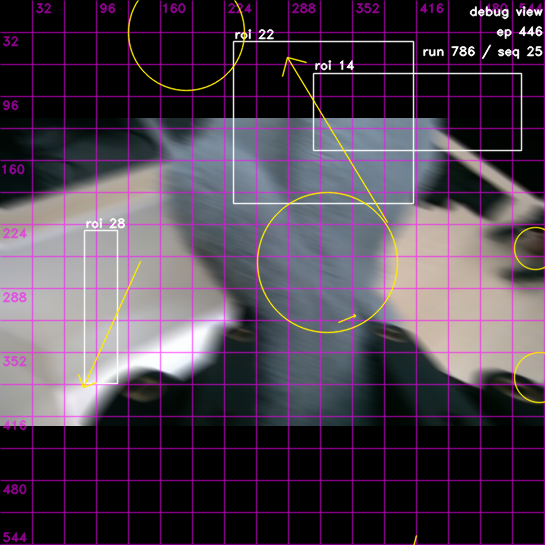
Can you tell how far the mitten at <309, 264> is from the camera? 80 mm
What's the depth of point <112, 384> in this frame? 277 mm
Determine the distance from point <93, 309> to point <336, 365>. 282 mm
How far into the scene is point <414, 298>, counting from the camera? 375 mm
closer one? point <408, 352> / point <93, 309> point <408, 352>
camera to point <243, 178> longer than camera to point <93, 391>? no
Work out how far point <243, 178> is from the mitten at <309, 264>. 32 mm
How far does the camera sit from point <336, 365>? 74 mm
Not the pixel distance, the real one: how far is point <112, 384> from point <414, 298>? 373 mm
